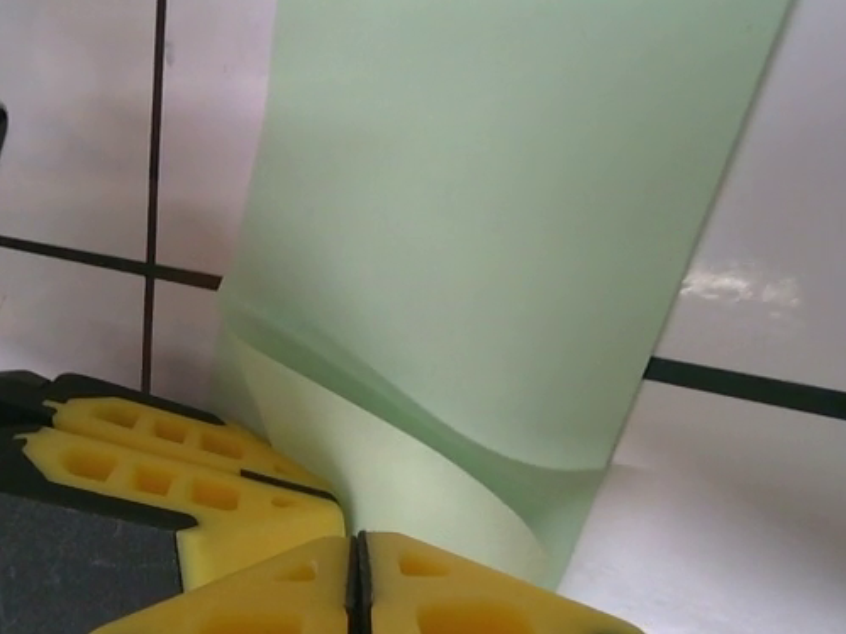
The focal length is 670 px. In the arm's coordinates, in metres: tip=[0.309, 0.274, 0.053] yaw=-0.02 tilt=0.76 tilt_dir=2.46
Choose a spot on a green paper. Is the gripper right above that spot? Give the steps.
Green paper: pixel (512, 90)
Where the gripper would land: (491, 497)
Error right in the image ≈ 0.007 m
Error up in the image ≈ 0.074 m
Image right, in the arm's axes = (cos(yaw), sin(yaw)) = (cos(-0.02), sin(-0.02)) = (1.000, -0.020)
Image up, in the arm's axes = (-sin(yaw), cos(yaw)) = (0.020, 1.000)
Move = error right × image right + error up × image up = 0.007 × (1.000, -0.020) + 0.074 × (0.020, 1.000) = (0.008, 0.074) m
Target = tip + move = (0.309, 0.274) + (0.008, 0.074) = (0.317, 0.348) m
Distance to move = √(0.008² + 0.074²) = 0.074 m
Lined up (within 0.02 m)? 0.074 ≥ 0.02, so no
